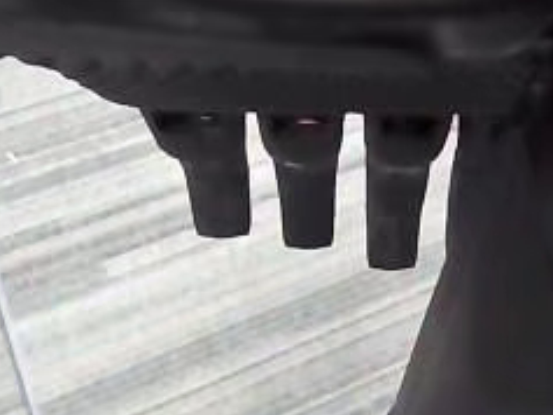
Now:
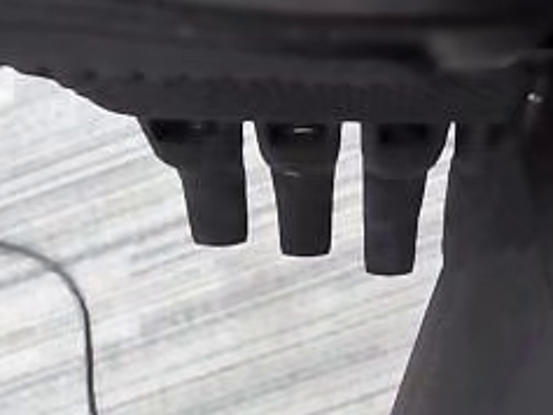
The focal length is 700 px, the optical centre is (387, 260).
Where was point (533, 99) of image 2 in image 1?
on the gripper
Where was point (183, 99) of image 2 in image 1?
on the gripper
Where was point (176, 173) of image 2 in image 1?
moved
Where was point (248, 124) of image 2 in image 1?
on the gripper
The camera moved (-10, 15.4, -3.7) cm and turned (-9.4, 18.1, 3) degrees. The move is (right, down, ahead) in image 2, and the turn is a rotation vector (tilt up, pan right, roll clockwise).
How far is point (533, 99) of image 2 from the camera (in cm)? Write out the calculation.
Match in image 1: it moves with the camera, so can't triangulate
Depth ~ 8.2 cm
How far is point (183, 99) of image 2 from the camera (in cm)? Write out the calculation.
Match in image 1: it moves with the camera, so can't triangulate
Depth ~ 7.0 cm
